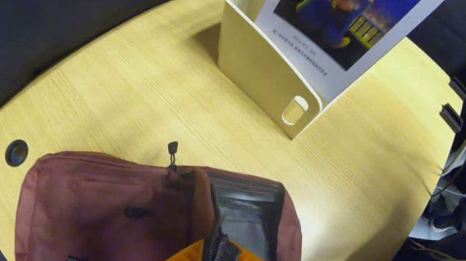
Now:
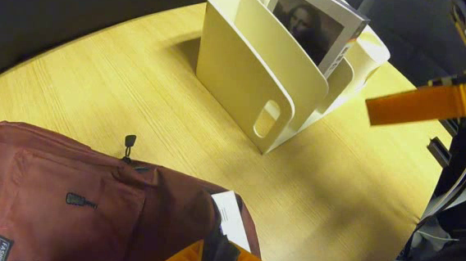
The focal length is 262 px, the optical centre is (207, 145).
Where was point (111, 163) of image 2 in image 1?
[158, 173]
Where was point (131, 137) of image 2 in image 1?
[173, 144]
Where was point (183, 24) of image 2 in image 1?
[194, 12]
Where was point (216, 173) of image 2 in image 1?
[252, 163]
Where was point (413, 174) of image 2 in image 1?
[427, 141]
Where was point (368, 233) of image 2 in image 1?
[389, 203]
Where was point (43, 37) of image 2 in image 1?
[56, 48]
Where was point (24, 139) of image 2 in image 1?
[72, 167]
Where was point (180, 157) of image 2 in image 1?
[218, 152]
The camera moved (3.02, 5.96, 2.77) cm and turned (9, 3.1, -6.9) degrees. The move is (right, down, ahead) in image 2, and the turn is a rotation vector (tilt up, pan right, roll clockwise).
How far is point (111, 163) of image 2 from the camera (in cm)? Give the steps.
Match in image 1: (158, 173)
Lens distortion: too large to triangulate
Depth by eye ~ 27.8 cm
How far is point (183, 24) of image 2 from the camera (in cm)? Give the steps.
Match in image 1: (194, 12)
Lens distortion: too large to triangulate
Depth by eye ~ 56.9 cm
